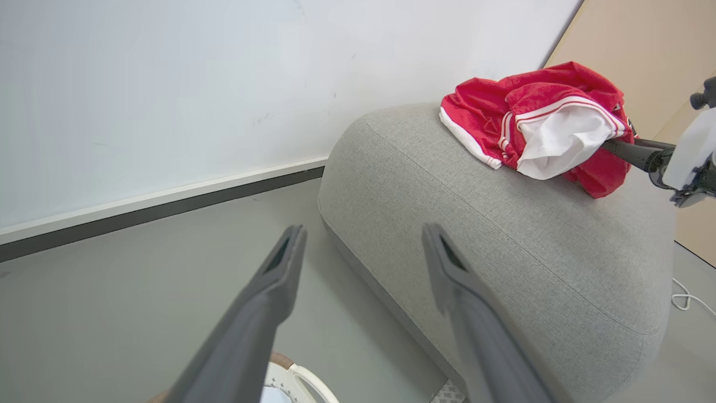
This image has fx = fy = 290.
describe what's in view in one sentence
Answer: Two grey gripper fingers point toward a rounded grey upholstered seat with a red and white piece of clothing on top, and another dark arm reaches in from the right to touch the clothing.
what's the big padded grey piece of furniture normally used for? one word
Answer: Sitting
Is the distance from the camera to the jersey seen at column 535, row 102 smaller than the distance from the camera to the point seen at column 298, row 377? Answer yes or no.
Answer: No
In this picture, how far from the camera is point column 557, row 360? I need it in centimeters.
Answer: 32.9
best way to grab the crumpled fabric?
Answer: Pinch a raised fold and lift slowly, since the cloth is soft and will shift as you pull.
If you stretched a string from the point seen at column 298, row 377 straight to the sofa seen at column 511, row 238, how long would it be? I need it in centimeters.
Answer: 31.7
